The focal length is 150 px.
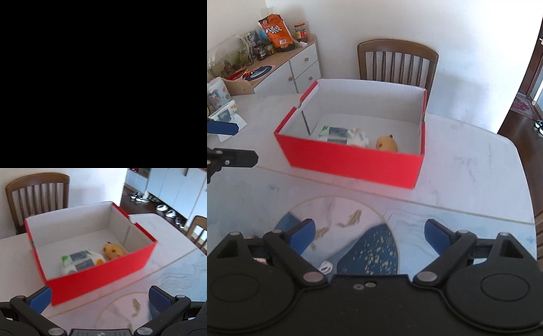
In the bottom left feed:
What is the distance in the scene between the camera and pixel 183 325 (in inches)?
2.30

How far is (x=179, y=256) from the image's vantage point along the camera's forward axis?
500mm

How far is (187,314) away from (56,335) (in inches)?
3.14

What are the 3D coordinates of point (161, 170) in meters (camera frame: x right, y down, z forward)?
(0.961, -1.336, 2.086)

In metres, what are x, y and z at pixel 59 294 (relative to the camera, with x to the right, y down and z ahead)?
(-0.087, 0.084, 0.284)

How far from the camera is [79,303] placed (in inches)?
13.06

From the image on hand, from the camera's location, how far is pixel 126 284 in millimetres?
387

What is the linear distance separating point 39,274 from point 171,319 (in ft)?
1.191

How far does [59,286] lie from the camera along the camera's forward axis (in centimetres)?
26.4

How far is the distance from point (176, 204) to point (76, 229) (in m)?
2.162

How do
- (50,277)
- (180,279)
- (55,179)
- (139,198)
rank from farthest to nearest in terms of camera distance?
(139,198) → (55,179) → (180,279) → (50,277)

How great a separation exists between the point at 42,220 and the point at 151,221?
0.463 metres

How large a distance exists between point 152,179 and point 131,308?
2561 mm

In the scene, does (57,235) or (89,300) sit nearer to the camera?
(89,300)

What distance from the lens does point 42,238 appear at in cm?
41.9

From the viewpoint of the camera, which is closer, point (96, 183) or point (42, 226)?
point (42, 226)

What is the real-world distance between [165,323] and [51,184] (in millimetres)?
1101

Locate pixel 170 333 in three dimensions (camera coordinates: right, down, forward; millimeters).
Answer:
(30, 36, 54)

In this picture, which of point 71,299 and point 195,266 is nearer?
point 71,299

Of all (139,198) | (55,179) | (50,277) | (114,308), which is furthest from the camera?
(139,198)

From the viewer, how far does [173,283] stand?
409 millimetres

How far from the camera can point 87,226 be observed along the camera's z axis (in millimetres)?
486

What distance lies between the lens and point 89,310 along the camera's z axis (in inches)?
12.69
